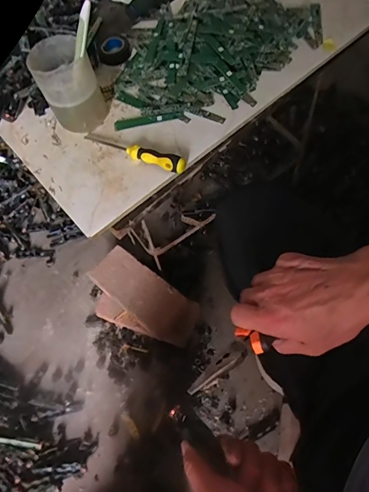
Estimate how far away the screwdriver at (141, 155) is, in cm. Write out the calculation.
Edges: (85, 135), (185, 169)
Real size parallel to the image plane ~ 13.7 cm
Size in the image = sqrt((185 - 85)**2 + (169 - 135)**2) = 106 px
Focal length ~ 380 px
Distance = focal length * real size / size in the image = 380 * 13.7 / 106 = 49.1 cm
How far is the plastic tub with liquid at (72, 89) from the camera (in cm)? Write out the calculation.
Edges: (44, 38), (93, 130)
Real size parallel to the image plane ~ 13.9 cm
Size in the image = sqrt((93 - 44)**2 + (130 - 38)**2) = 104 px
Distance = focal length * real size / size in the image = 380 * 13.9 / 104 = 50.8 cm
